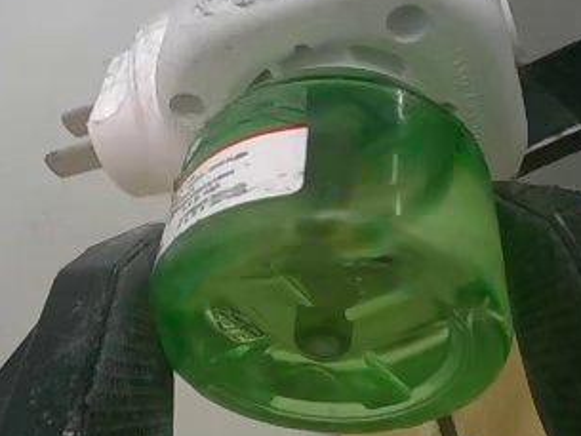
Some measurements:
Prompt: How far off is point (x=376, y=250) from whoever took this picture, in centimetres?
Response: 7.9 centimetres

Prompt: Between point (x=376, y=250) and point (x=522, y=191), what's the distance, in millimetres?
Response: 29 millimetres

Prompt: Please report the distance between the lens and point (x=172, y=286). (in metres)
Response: 0.085 metres

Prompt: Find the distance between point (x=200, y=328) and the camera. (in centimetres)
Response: 8.8 centimetres

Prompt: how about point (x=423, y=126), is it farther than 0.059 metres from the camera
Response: yep

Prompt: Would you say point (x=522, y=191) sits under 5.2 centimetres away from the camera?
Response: nope

